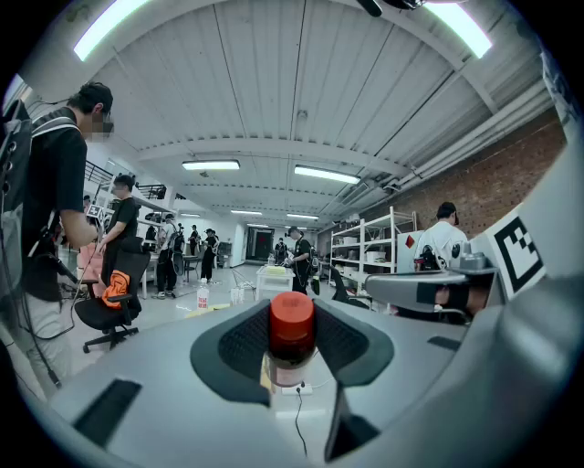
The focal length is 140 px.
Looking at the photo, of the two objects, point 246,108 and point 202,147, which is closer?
point 246,108

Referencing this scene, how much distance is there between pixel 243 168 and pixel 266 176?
60.8 centimetres

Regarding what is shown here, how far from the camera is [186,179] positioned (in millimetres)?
3242

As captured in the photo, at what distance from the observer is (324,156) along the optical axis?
2.060m

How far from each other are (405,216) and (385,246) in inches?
40.30

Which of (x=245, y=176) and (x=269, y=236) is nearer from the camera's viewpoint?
(x=245, y=176)

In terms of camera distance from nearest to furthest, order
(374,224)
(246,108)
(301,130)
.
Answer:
(246,108) < (301,130) < (374,224)

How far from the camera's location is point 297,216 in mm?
5083

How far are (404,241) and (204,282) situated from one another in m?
2.502

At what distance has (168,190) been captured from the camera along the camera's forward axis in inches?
122.13

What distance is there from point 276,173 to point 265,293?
9.550 feet

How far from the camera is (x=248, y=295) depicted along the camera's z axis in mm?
2952

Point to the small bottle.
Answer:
(290, 340)

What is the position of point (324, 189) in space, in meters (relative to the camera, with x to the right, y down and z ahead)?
(0.910, -1.191, 3.662)

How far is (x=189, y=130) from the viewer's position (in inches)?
64.86

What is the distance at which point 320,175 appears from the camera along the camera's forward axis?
7.638ft

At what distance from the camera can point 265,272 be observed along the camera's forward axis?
2.099 metres

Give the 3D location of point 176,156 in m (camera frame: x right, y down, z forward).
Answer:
(-2.485, -1.642, 2.236)
